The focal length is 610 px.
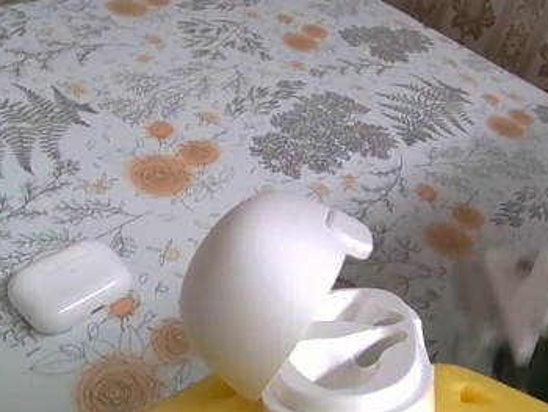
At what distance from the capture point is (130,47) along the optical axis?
57.6cm

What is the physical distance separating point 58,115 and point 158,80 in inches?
3.92

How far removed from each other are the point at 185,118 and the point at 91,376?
0.804 feet

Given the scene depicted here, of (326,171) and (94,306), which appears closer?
(94,306)

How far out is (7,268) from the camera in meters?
0.365

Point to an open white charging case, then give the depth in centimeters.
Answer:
[342,403], 6.6 centimeters

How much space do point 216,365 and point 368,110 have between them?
20.97 inches

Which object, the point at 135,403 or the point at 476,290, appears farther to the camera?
the point at 135,403

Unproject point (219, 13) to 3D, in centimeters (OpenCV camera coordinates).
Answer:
(-5.9, -21.3, 67.3)

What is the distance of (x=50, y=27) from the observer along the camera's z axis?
57.6 centimetres

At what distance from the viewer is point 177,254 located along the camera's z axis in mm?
397

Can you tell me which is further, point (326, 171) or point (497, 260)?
point (326, 171)

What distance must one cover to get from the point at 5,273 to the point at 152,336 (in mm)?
92

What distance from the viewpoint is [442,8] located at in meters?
0.825

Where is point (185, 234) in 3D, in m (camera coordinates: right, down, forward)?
(-0.057, 0.018, 0.411)

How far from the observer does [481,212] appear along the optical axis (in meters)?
0.494

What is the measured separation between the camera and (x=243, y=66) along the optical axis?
0.595 m

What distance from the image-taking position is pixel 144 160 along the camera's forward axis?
18.06 inches

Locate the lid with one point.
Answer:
(252,289)
